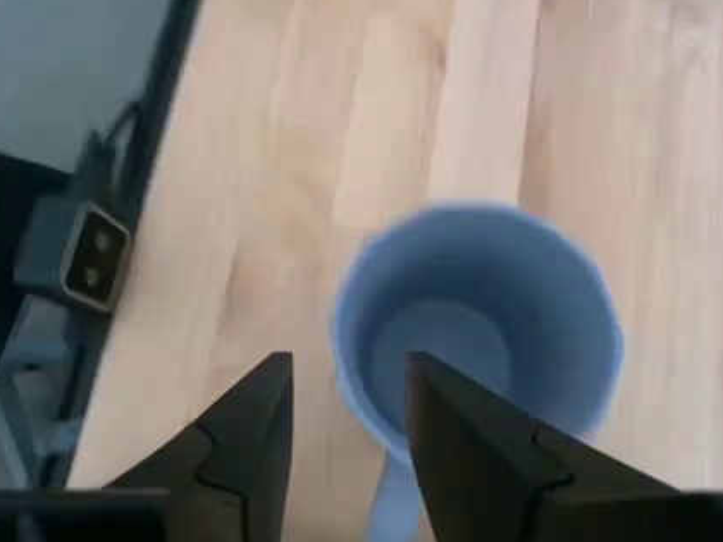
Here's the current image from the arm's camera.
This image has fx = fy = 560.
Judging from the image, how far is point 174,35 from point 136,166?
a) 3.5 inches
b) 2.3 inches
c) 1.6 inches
a) 3.5 inches
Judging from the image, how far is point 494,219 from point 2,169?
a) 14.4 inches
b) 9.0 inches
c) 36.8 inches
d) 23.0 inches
d) 23.0 inches
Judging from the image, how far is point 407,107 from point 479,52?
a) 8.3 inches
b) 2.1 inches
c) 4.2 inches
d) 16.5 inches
b) 2.1 inches
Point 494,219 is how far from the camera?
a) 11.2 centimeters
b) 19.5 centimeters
b) 19.5 centimeters
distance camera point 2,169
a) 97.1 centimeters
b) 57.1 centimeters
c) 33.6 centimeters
b) 57.1 centimeters
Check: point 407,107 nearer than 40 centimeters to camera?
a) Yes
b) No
a) Yes
